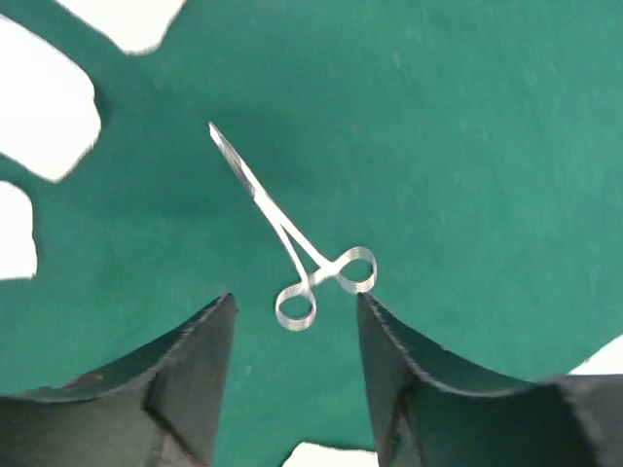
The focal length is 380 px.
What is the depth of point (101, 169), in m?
0.16
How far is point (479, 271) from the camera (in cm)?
25.0
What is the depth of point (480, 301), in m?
0.26
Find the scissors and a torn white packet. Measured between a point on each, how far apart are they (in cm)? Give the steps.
Scissors: pixel (327, 269), depth: about 21.9 cm
Torn white packet: pixel (51, 124), depth: about 15.0 cm
Gap across the image: about 12.9 cm
Depth gap = 21.9 - 15.0 = 6.9 cm
Distance = sqrt(gap across the image^2 + depth gap^2) = sqrt(12.9^2 + 6.9^2) = 14.6 cm
